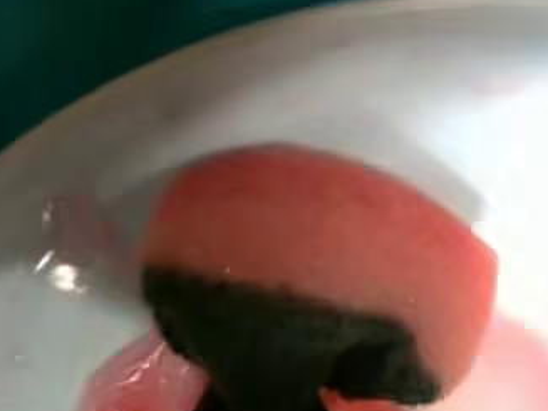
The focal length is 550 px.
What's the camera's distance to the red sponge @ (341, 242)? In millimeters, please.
88 mm
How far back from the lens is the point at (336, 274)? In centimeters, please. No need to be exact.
9 cm
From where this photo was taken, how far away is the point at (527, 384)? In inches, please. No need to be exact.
4 in
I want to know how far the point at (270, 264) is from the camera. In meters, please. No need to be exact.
0.09 m
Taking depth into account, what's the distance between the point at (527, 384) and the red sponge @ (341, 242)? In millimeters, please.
54 mm
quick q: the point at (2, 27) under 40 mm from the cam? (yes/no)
no
